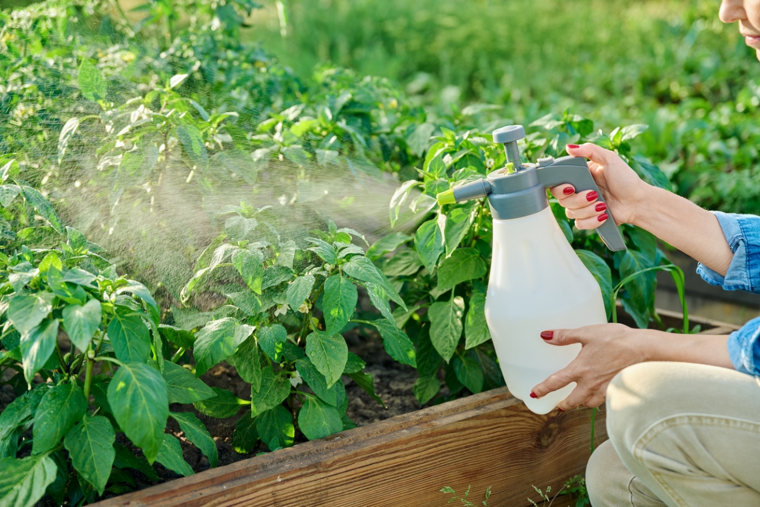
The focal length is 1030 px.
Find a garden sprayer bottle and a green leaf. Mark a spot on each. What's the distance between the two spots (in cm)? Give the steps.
Garden sprayer bottle: at (536, 267), depth ≈ 107.9 cm
Green leaf: at (140, 406), depth ≈ 96.9 cm
Difference in the image plane ≈ 41.1 cm
Depth difference = 107.9 - 96.9 = 11.0 cm
Distance = √(difference in the image plane² + depth difference²) = √(41.1² + 11.0²) = 42.5 cm
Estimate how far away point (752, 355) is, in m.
0.990
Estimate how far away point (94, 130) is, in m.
1.293
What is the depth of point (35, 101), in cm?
138.6
